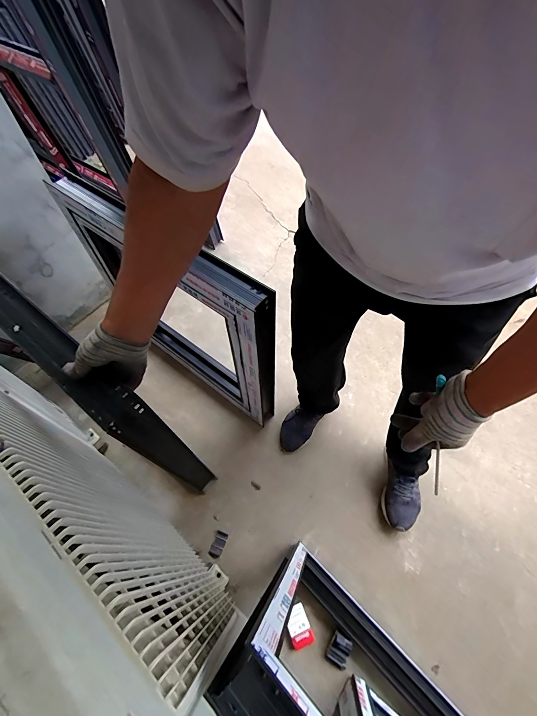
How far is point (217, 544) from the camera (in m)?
0.979
